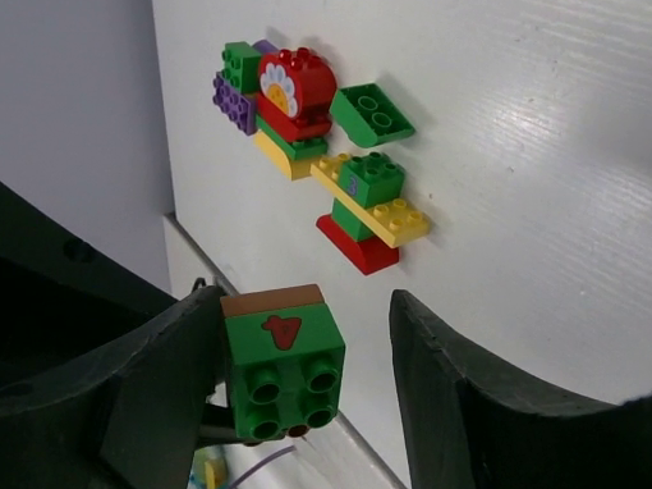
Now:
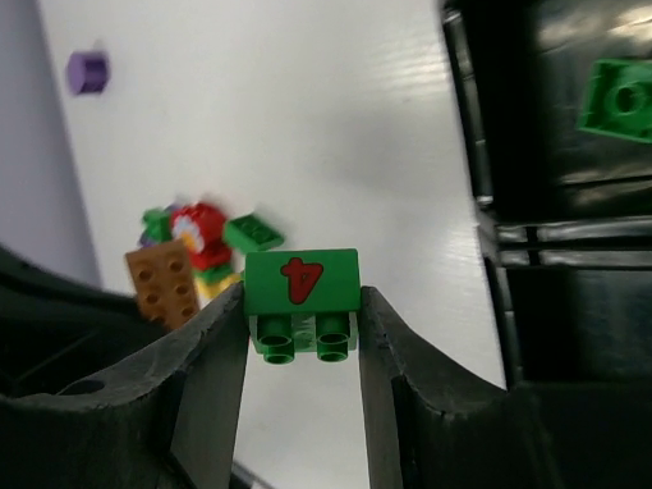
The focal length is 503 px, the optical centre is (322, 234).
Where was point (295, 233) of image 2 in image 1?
[430, 129]
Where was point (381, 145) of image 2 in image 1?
[642, 34]
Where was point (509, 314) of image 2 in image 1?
out of view
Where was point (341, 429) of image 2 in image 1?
hidden
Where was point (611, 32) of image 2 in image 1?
out of view
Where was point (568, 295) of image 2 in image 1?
out of view
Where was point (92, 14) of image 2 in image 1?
out of view
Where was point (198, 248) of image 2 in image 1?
[290, 113]
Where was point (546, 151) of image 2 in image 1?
out of view
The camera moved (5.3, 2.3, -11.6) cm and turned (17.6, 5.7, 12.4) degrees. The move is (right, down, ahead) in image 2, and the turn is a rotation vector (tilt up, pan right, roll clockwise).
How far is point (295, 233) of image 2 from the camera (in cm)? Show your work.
Same point in image 1: (430, 129)
Lens distortion: small
Without the rotation = (430, 129) rotated by (-17.6, -5.7, -12.4) degrees = (369, 270)
Shift in x = 369 - 295 = 74 px
Pixels from centre = 369 - 322 = 47 px
Depth = (focal length * move right - pixels from centre * move ahead) / shift = (503 * 5.3 - 47 * (-11.6)) / 74 = (2665.9 - (-545.2)) / 74 = 3211.1 / 74 = 43.4 cm
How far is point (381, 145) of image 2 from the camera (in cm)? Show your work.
Same point in image 1: (642, 34)
Lens distortion: small
Without the rotation = (642, 34) rotated by (-17.6, -5.7, -12.4) degrees = (526, 153)
Shift in x = 526 - 381 = 145 px
Pixels from centre = 526 - 322 = 204 px
Depth = (focal length * move right - pixels from centre * move ahead) / shift = (503 * 5.3 - 204 * (-11.6)) / 145 = (2665.9 - (-2366.4)) / 145 = 5032.3 / 145 = 34.7 cm
